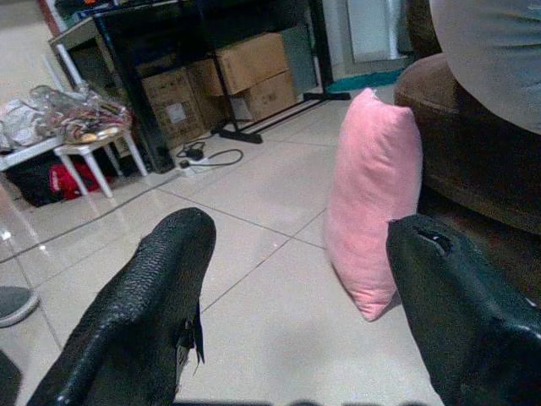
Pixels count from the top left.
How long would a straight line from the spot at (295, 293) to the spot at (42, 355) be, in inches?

Around 23.0 in.

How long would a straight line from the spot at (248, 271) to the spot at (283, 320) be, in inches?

Around 7.3 in.

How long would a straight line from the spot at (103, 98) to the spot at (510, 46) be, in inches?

Around 56.6 in.

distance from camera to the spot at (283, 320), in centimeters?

About 69.1 cm from the camera.

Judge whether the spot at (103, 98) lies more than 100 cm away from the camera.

yes

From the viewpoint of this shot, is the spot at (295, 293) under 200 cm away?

yes

